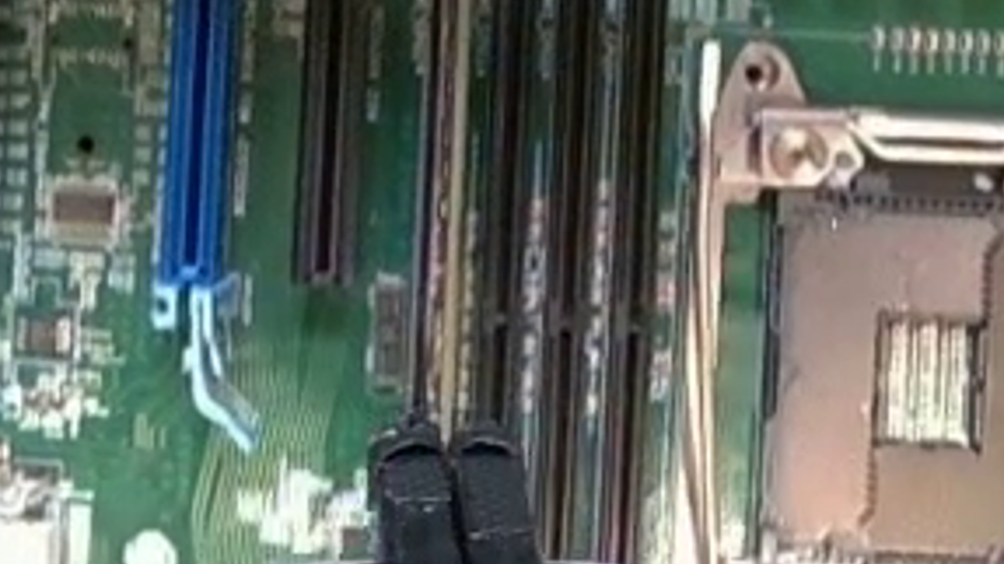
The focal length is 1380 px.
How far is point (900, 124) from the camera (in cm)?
21.5
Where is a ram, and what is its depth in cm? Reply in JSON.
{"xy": [446, 82], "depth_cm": 21.7}
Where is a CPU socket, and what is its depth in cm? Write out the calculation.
Pixel: (935, 373)
Endpoints: (919, 557), (937, 204)
Size in pixels = sqrt((937 - 919)**2 + (557 - 204)**2) = 353 px
Real size ~ 5.5 cm
Distance = focal length * real size / size in pixels = 1380 * 5.5 / 353 = 21.5 cm
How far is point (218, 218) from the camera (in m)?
0.214
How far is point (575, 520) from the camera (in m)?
0.213
